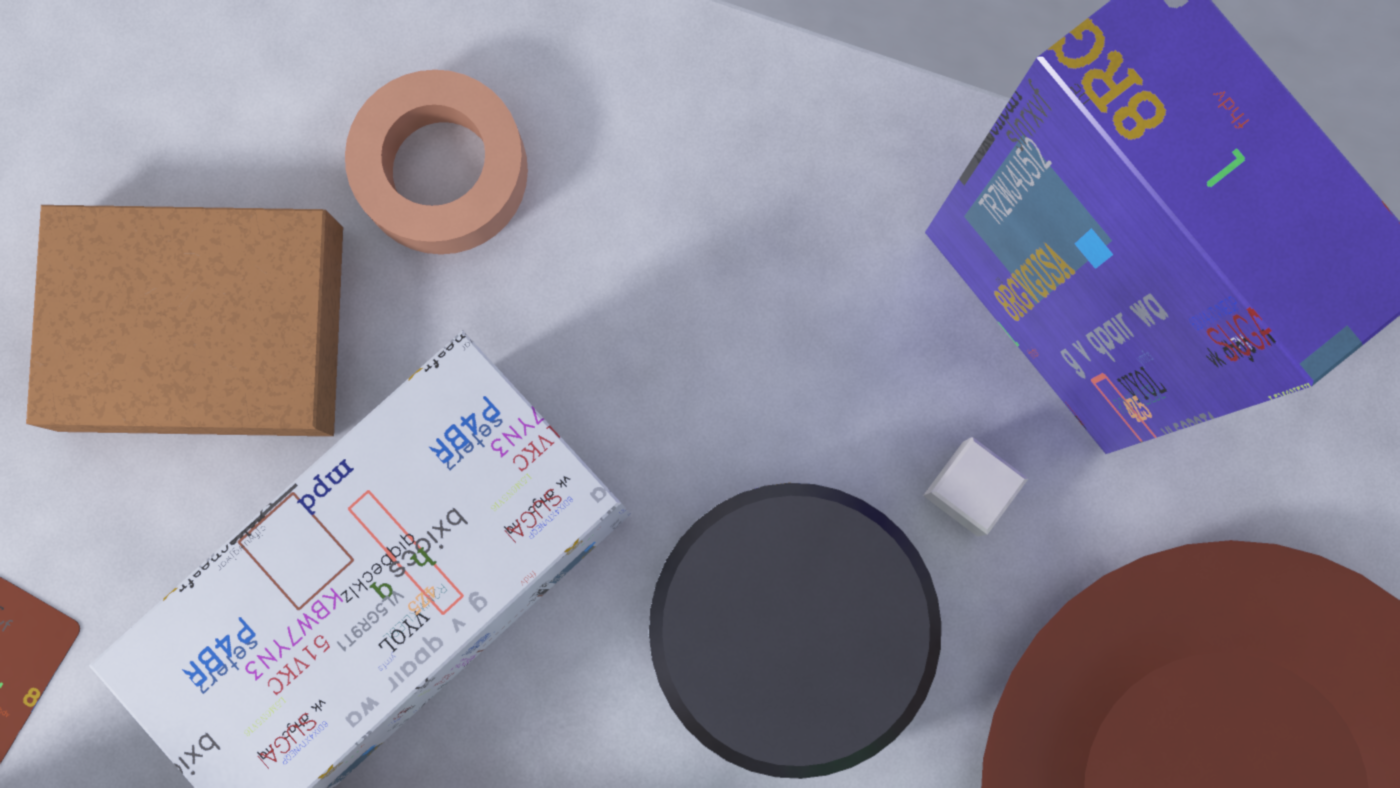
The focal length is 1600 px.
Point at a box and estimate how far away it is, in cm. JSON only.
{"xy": [186, 320], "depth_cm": 48.1}
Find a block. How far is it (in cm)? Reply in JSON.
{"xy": [975, 487], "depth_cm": 48.2}
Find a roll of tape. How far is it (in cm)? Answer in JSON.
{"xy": [412, 113], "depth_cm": 49.9}
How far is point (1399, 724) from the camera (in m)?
0.483
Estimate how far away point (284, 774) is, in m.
0.424
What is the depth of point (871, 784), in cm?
49.0
